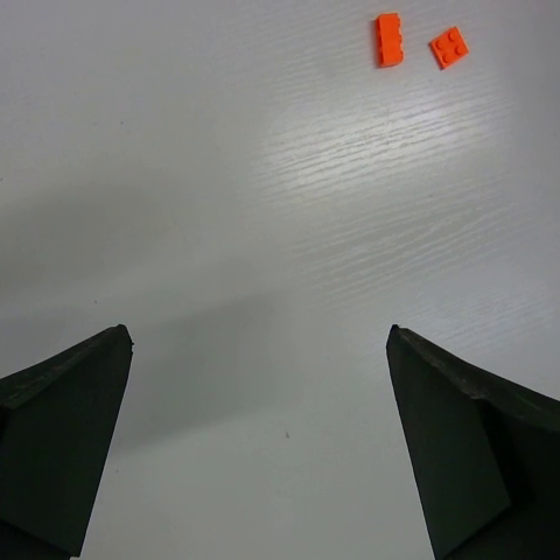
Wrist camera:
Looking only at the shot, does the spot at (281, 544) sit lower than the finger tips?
yes
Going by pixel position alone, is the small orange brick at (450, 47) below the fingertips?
no
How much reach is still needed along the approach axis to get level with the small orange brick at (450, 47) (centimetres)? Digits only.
16.8
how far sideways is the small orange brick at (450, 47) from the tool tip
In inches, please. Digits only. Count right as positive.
4.0
